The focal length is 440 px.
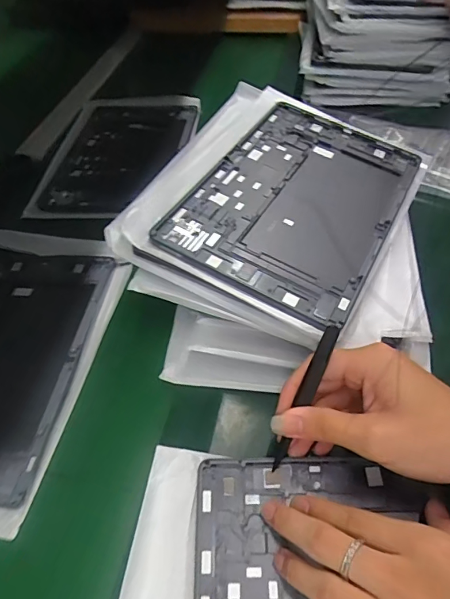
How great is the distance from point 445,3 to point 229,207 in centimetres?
35.6

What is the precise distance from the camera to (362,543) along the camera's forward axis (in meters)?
0.241

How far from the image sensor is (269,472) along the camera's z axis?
0.316 meters

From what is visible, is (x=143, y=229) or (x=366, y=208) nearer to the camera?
(x=143, y=229)

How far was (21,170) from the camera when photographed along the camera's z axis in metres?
0.573

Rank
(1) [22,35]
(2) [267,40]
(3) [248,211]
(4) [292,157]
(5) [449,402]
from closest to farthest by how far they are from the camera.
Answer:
1. (5) [449,402]
2. (3) [248,211]
3. (4) [292,157]
4. (2) [267,40]
5. (1) [22,35]

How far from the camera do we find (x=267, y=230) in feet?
1.243

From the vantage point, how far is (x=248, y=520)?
0.974 feet

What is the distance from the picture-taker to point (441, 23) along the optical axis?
504 millimetres

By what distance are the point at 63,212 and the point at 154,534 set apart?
15.02 inches

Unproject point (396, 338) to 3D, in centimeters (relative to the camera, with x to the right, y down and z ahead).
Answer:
(13.5, 3.1, 34.5)

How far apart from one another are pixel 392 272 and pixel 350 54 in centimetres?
33.2

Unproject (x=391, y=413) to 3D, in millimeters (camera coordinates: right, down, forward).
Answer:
(104, 71, 273)

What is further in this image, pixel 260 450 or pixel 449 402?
pixel 260 450

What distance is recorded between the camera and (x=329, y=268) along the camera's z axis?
0.361 m

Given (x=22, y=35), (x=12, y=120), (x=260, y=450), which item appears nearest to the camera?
(x=260, y=450)

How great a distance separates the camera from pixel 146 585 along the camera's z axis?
27.1 centimetres

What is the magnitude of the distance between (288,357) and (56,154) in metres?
0.462

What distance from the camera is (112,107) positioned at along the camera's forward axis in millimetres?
655

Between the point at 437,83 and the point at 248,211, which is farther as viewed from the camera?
the point at 437,83

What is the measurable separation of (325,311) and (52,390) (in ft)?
0.791

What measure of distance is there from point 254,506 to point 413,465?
0.109 metres

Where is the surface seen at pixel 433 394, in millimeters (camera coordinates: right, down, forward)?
(133, 61, 279)
